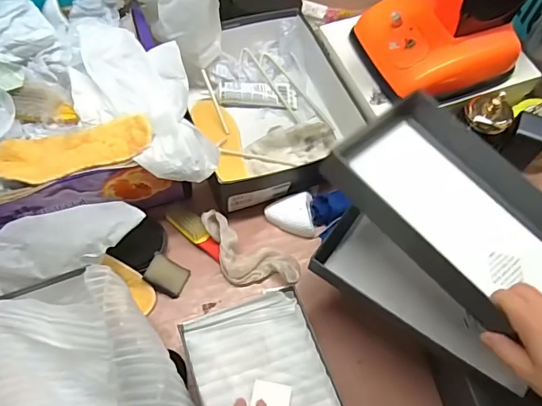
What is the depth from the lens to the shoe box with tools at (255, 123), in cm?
76.7
